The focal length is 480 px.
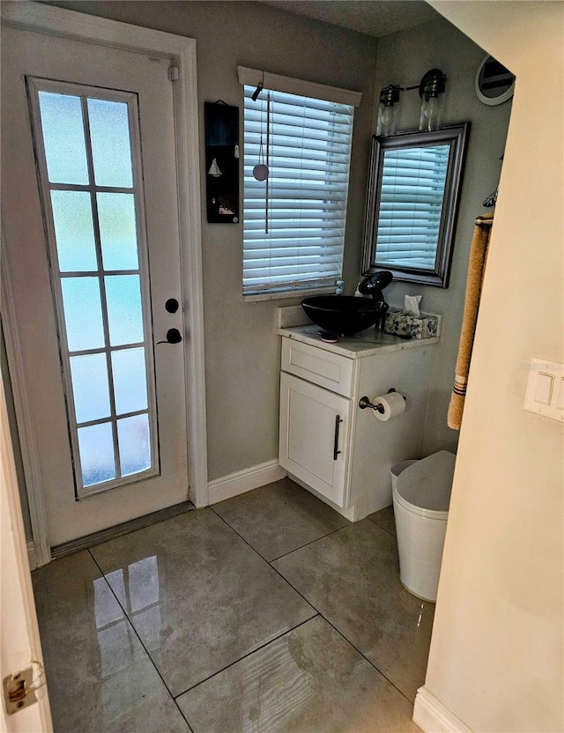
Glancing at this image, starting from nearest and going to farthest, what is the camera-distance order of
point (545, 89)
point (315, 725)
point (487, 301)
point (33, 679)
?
1. point (33, 679)
2. point (545, 89)
3. point (487, 301)
4. point (315, 725)

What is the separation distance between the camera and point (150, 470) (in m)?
2.52

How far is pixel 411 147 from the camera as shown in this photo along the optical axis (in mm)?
2527

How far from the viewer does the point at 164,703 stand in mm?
1612

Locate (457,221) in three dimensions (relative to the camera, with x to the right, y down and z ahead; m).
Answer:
(0.87, -0.72, 2.39)

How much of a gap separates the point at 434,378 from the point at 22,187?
2136 millimetres

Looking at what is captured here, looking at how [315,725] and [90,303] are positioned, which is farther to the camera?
[90,303]

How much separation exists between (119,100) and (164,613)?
83.5 inches

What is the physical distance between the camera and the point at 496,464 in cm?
124

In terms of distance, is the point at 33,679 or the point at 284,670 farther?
the point at 284,670

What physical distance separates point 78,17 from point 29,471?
1799mm

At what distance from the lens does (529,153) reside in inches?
41.9

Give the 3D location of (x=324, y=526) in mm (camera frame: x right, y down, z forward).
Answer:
(225, 841, 2549)

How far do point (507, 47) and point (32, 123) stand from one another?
1655 mm

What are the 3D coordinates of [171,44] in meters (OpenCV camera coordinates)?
(-0.46, -1.33, 2.01)

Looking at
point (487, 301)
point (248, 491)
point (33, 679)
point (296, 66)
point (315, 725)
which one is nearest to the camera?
point (33, 679)

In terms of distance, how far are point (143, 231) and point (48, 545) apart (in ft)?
4.95

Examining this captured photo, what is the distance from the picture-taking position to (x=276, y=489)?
113 inches

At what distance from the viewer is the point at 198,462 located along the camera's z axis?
2.58m

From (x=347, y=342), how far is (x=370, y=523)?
980 mm

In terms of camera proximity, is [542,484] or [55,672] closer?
[542,484]

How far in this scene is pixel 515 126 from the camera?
3.53ft

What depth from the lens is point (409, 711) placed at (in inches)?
62.8
